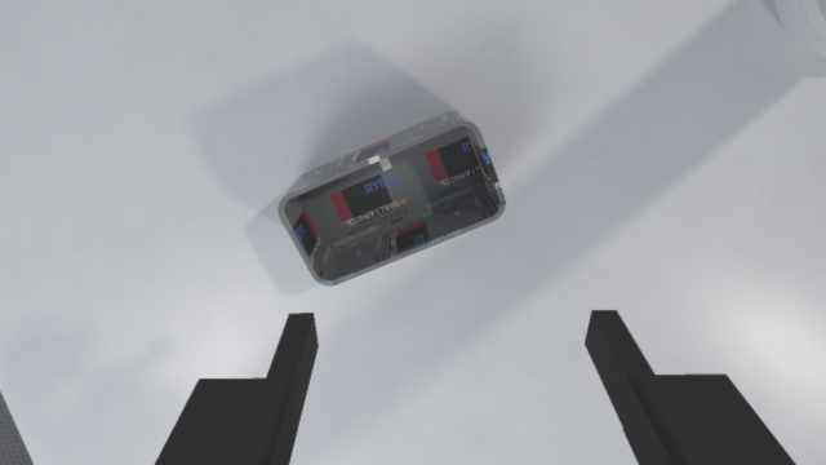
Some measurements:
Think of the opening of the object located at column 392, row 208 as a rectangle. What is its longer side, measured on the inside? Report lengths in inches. 3.7
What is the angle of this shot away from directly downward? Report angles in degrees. 20
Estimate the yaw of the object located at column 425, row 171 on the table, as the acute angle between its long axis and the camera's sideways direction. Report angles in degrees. 23
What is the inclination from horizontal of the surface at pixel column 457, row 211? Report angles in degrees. 89
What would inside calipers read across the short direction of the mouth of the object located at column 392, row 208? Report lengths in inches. 1.8
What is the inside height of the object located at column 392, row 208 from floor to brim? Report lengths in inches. 1.5
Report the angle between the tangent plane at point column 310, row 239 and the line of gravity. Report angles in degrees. 0
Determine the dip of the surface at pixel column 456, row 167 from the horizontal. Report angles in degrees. 0
